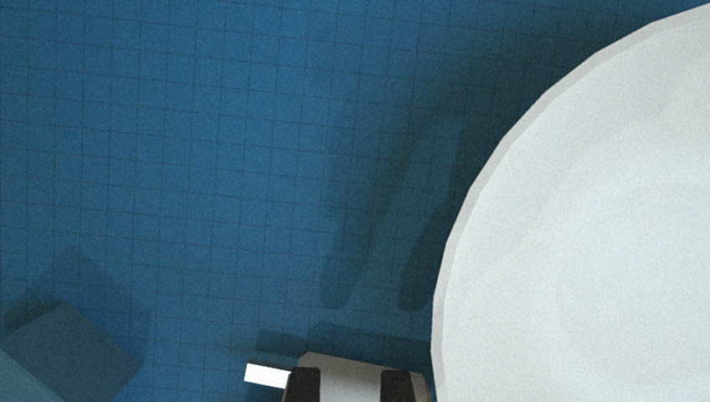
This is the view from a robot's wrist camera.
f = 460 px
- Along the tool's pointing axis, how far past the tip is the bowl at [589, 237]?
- It's 3.2 cm.
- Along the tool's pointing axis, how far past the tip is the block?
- It's 0.9 cm.
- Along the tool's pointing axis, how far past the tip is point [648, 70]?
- It's 1.3 cm.
